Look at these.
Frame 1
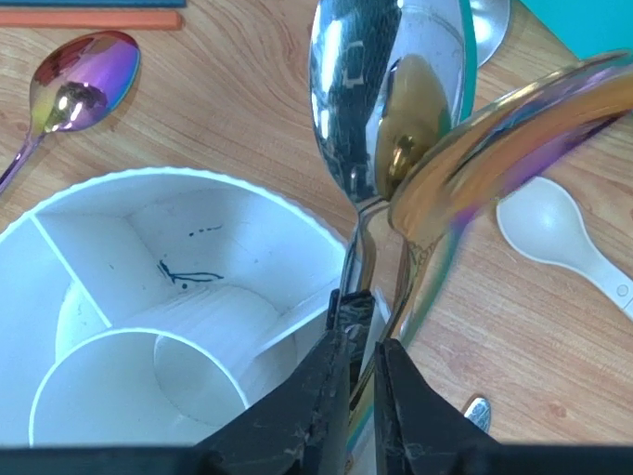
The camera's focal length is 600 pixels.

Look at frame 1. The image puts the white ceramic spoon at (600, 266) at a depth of 27 centimetres.
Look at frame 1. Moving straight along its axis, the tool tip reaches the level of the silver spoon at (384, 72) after 3 centimetres.
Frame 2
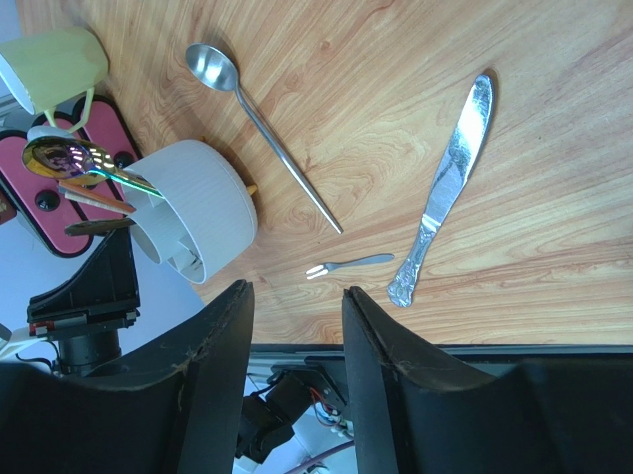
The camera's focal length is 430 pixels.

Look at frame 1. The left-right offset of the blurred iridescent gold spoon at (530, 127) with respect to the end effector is 3 centimetres right.
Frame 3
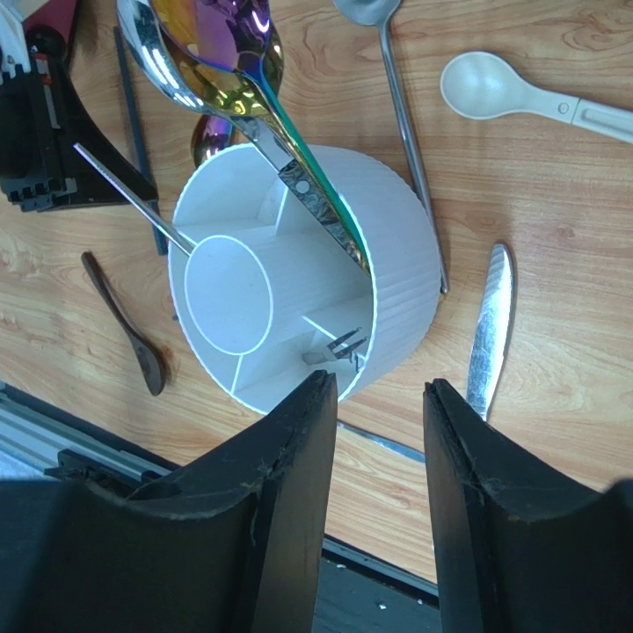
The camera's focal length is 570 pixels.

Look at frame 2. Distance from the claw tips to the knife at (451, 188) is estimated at 17 centimetres.
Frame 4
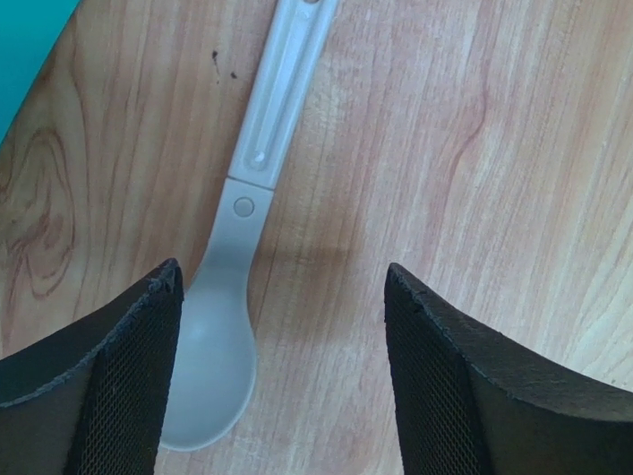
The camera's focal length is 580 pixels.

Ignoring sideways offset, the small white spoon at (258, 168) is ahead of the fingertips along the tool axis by 2 centimetres.
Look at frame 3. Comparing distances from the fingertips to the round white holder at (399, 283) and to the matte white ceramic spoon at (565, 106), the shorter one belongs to the round white holder.
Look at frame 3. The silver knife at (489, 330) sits 20 centimetres from the gripper's fingertips.
